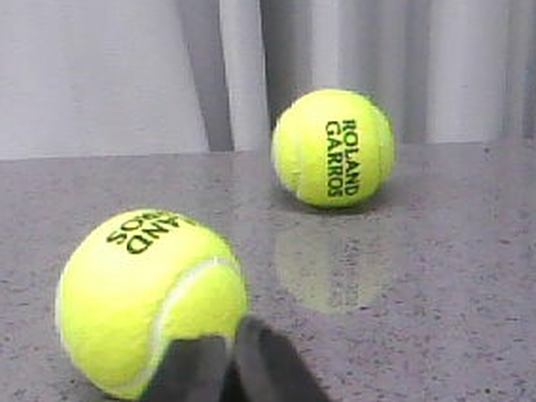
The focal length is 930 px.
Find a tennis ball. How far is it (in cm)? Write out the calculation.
Location: (152, 279)
Edges: (64, 344), (226, 243)
Apparent size = √((226 - 64)² + (344 - 243)²) = 191 px
Actual size ≈ 6.6 cm
Depth = focal length × actual size / apparent size = 930 × 6.6 / 191 = 32.1 cm
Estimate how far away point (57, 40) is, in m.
0.650
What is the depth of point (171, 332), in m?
0.308
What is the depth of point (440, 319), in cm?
39.1
